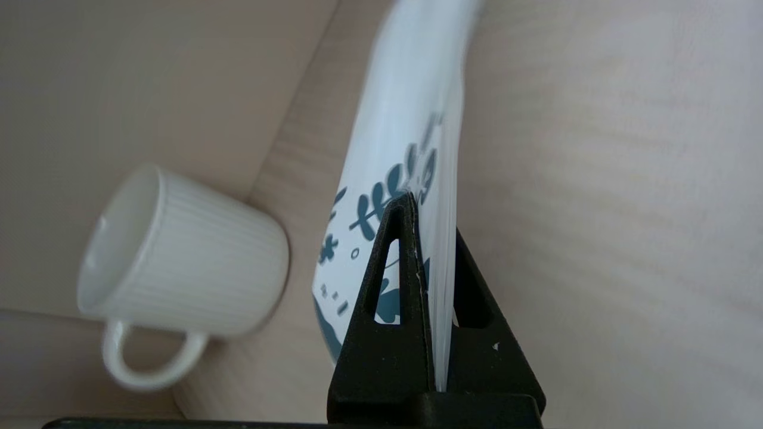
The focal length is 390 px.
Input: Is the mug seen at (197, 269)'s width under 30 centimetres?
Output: Yes.
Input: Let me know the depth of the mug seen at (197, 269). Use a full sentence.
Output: Along the camera's viewing axis, the mug seen at (197, 269) is 8.8 inches out.
